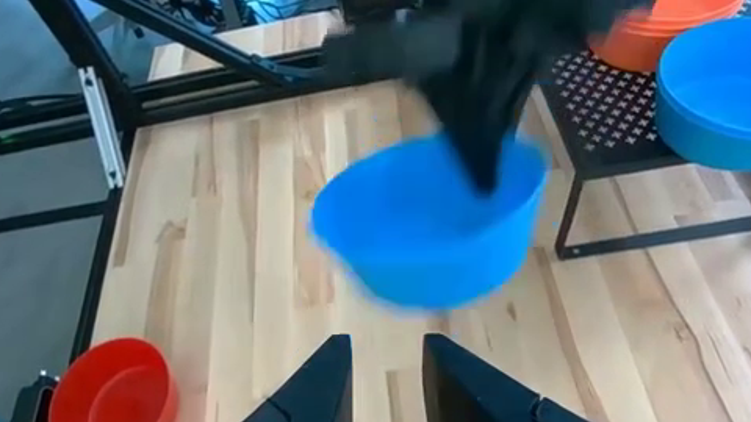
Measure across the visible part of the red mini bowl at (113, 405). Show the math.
Physical span ≈ 11.9 cm
Opposite edges: (52, 400), (177, 400)
Apparent span = 177 - 52 = 125 px
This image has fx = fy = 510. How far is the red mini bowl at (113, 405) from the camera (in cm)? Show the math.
Depth = focal length × physical span / apparent span = 510 × 11.9 / 125 = 48.6 cm
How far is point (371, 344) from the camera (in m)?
0.50
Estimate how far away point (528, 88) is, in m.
0.27
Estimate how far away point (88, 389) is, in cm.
50.0
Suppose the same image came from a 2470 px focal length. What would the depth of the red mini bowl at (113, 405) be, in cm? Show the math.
Depth = focal length × physical span / apparent span = 2470 × 11.9 / 125 = 235.1 cm
